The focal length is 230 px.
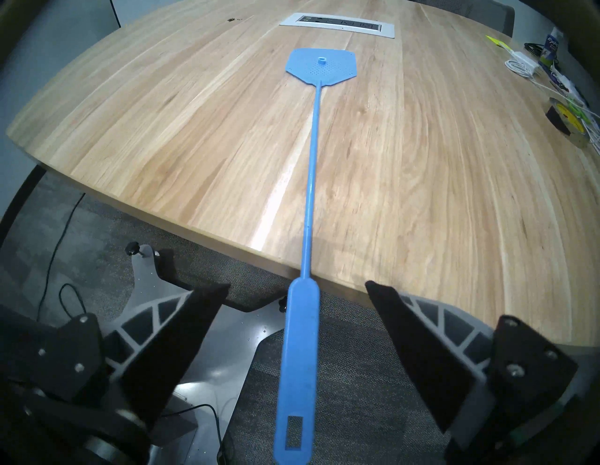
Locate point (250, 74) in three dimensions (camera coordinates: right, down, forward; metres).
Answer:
(-0.067, -0.223, 0.314)

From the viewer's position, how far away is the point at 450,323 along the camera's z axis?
0.071m

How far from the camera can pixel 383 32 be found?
41.5 cm

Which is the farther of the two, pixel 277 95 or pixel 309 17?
pixel 309 17

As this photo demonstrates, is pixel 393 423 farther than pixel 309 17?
Yes

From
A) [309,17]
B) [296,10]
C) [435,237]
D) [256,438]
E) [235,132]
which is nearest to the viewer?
[435,237]

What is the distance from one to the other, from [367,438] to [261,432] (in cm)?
36.0

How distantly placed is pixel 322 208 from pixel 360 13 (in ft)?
2.108

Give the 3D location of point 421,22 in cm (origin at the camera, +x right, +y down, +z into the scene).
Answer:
(33.5, -55.1, 49.2)

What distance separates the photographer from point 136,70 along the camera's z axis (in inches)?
14.26

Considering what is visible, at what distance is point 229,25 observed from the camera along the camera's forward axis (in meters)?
0.457

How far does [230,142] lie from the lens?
0.237m

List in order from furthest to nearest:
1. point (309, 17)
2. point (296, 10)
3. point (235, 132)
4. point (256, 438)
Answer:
1. point (256, 438)
2. point (296, 10)
3. point (309, 17)
4. point (235, 132)

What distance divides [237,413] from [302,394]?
2.648 feet

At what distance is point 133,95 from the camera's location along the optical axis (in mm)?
309

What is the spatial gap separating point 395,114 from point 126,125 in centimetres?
34.1

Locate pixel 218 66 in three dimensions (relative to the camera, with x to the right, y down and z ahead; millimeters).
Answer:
(-125, -256, 334)

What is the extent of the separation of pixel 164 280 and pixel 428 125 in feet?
3.200

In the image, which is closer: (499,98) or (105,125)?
(105,125)

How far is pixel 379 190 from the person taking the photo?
0.658 feet

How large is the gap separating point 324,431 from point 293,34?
1100 millimetres

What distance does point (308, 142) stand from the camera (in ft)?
0.768

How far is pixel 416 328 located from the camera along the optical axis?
0.245 feet
